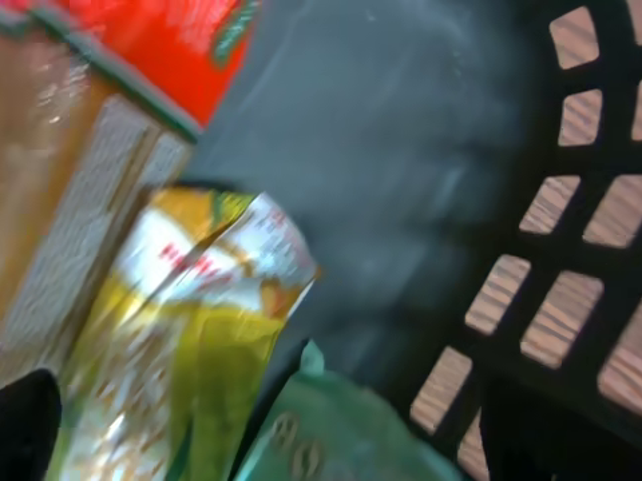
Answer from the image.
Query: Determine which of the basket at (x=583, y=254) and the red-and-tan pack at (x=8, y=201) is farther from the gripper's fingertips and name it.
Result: basket
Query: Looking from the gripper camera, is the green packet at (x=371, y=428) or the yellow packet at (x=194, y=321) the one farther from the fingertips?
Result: green packet
